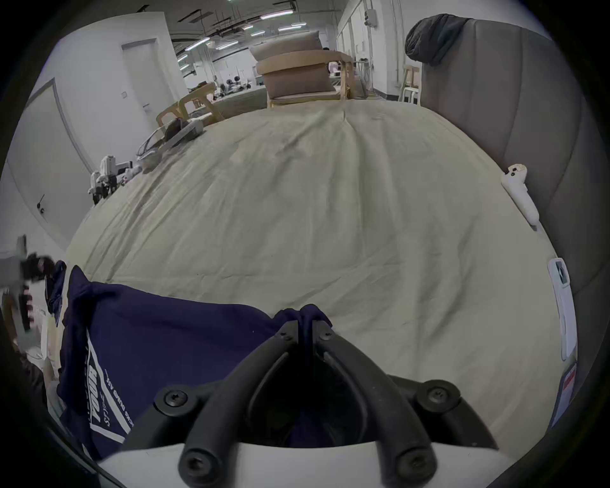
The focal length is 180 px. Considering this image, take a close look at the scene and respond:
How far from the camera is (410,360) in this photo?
95 mm

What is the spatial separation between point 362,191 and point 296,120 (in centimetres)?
33.4

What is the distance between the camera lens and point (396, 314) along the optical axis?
0.382ft

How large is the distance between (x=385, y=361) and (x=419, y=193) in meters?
0.183

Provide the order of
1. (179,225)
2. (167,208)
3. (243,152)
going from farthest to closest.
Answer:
1. (243,152)
2. (167,208)
3. (179,225)

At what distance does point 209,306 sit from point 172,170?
42.3 cm

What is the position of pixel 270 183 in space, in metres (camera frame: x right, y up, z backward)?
(-0.046, 0.081, -0.228)

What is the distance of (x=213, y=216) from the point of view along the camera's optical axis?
0.209 meters

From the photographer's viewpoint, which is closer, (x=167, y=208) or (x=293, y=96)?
(x=167, y=208)

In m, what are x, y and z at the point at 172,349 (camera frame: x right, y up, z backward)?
(-0.114, -0.091, -0.111)

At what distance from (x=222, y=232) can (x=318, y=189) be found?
12.0 cm

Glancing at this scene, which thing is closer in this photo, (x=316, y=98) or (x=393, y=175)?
(x=393, y=175)

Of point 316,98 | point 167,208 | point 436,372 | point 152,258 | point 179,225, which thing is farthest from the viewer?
point 316,98

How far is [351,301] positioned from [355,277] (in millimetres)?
20

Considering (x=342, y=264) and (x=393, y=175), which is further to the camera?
(x=393, y=175)

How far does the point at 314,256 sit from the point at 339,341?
8.4 centimetres

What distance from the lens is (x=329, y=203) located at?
18.9 cm

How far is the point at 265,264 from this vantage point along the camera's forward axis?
0.516 feet

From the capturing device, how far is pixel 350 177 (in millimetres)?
213

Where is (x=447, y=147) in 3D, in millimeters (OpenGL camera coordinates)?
(284, 194, -250)

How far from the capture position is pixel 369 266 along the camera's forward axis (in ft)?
0.466

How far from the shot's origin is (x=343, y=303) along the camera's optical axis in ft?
0.421

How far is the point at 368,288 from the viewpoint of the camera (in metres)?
0.132
